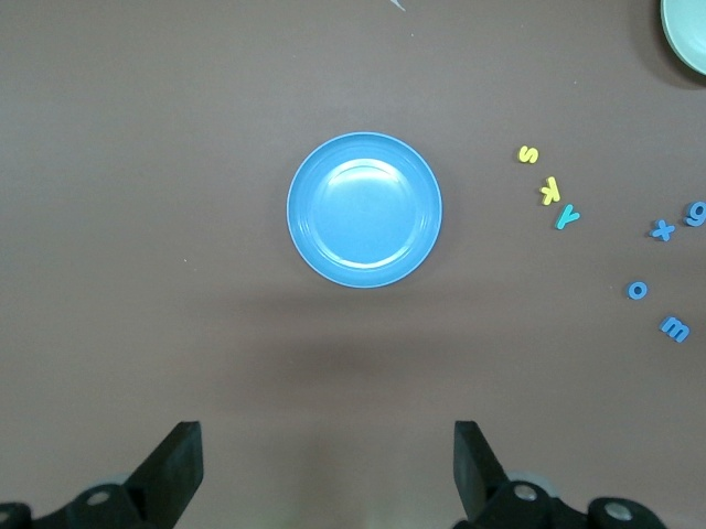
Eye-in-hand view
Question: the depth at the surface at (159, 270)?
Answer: The distance between the camera and the surface at (159, 270) comes out to 58.2cm.

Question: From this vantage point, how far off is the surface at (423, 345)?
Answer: In this image, the depth of the surface at (423, 345) is roughly 59.9cm.

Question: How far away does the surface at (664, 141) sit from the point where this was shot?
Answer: Seen from the camera, the surface at (664, 141) lies at a depth of 55.2cm.

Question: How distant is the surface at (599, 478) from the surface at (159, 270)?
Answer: In the real scene, the surface at (159, 270) and the surface at (599, 478) are separated by 70.8cm, point to point.

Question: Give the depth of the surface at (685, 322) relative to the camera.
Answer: The depth at the surface at (685, 322) is 59.3cm.

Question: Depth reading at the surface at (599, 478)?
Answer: In camera coordinates, the surface at (599, 478) has a depth of 63.4cm.

